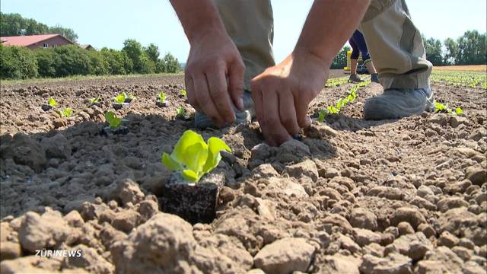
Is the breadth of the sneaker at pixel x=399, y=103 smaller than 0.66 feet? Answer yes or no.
Yes.
